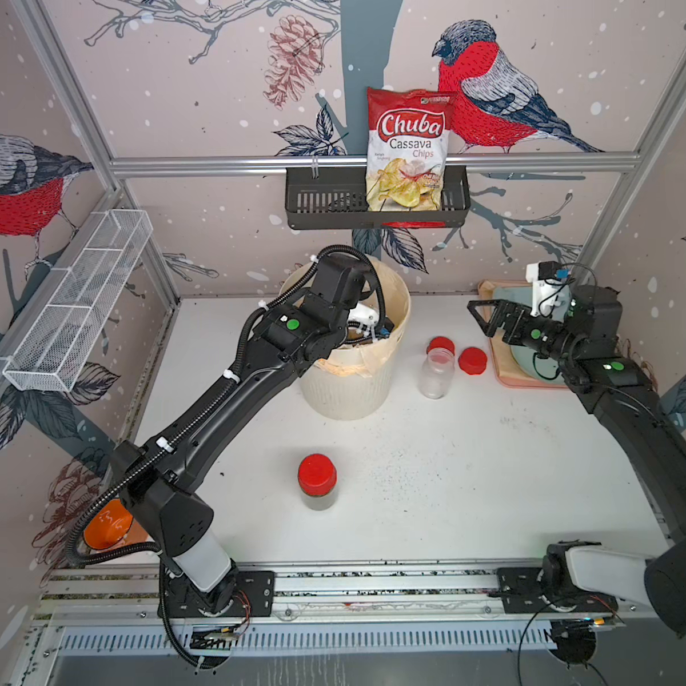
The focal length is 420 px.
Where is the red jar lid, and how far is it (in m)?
(442, 341), 1.132 m
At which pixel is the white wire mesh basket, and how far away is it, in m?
(78, 295), 0.811 m
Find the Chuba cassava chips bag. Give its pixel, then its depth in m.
(407, 130), 0.858 m
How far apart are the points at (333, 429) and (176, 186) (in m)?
0.711
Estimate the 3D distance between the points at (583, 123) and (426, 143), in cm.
36.8
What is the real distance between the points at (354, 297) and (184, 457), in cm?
28.0
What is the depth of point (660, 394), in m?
0.930
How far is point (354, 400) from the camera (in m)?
0.898
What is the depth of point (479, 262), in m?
1.226
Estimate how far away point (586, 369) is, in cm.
56.9
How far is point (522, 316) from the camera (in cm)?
67.1
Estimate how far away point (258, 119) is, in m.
0.914
